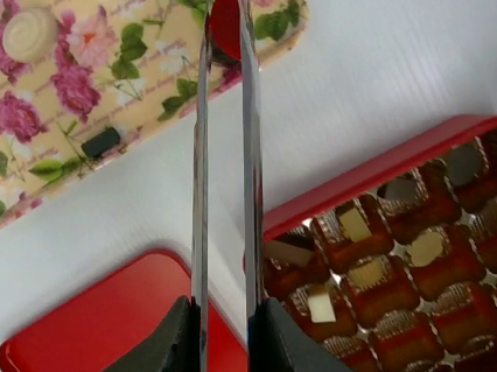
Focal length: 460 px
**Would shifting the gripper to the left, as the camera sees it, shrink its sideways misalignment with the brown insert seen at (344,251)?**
No

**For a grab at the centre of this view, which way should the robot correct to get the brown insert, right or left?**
Right

